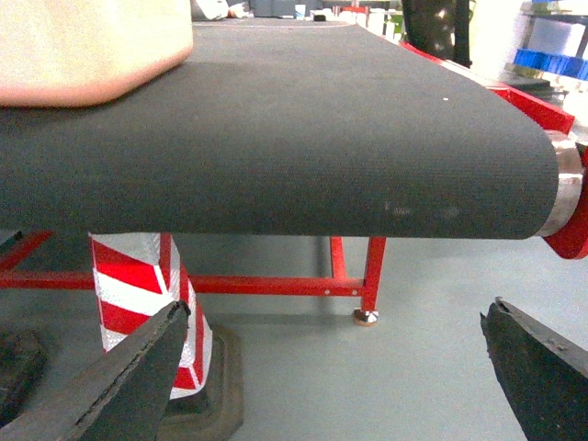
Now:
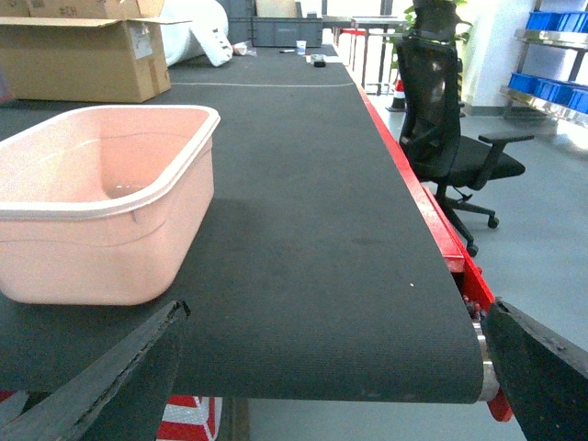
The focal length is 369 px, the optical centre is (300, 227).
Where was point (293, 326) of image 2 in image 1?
[288, 123]
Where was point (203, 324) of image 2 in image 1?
[163, 121]
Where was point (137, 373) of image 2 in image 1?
on the gripper
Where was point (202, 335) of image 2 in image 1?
[160, 130]
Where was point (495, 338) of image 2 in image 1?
on the gripper
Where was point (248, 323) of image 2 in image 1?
[226, 121]
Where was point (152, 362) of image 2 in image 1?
on the gripper
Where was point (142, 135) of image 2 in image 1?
out of view
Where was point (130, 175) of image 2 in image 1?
hidden
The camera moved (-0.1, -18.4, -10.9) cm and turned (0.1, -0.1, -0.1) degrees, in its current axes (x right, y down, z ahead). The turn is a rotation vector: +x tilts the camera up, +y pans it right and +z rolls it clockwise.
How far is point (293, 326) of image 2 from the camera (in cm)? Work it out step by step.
In image 1: (288, 123)
Lens distortion: small
Corrected for the turn = (288, 123) rotated by (-0.1, 0.1, 0.1) degrees = (289, 124)
Shift in y = 124 - 326 = -202 px
Pixels from centre = 124 - 227 = -103 px
Depth = (focal length * move down - pixels from centre * move ahead) / shift = (369 * (-18.4) - (-103) * (-10.9)) / (-202) = (-6789.6 - 1122.7) / (-202) = -7912.3 / (-202) = 39.2 cm
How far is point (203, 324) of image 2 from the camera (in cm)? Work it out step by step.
In image 1: (163, 121)
Lens distortion: small
Corrected for the turn = (163, 121) rotated by (-0.1, 0.1, 0.1) degrees = (164, 122)
Shift in y = 122 - 324 = -202 px
Pixels from centre = 122 - 227 = -105 px
Depth = (focal length * move down - pixels from centre * move ahead) / shift = (369 * (-18.4) - (-105) * (-10.9)) / (-202) = (-6789.6 - 1144.5) / (-202) = -7934.1 / (-202) = 39.3 cm
